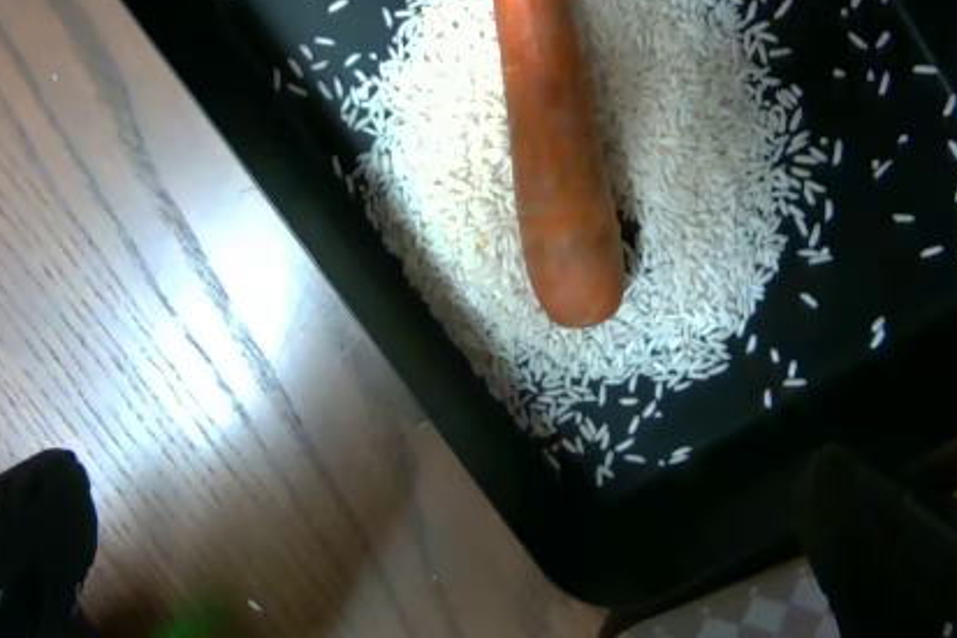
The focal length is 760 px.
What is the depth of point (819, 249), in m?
0.230
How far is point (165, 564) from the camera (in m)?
0.278
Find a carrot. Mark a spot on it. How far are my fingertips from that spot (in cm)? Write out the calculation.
Where the fingertips would meet: pixel (431, 488), depth ≈ 9.5 cm
Carrot: pixel (564, 198), depth ≈ 20.7 cm
Forward = object depth - fingertip depth = 20.7 - 9.5 = 11.2 cm
Right of the fingertips ≈ 3.5 cm
Down from the fingertips ≈ -4.0 cm
Total distance = sqrt(forward^2 + right^2 + down^2) = sqrt(11.2^2 + 3.5^2 + (-4.0)^2) = 12.4 cm
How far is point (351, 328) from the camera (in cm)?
25.2
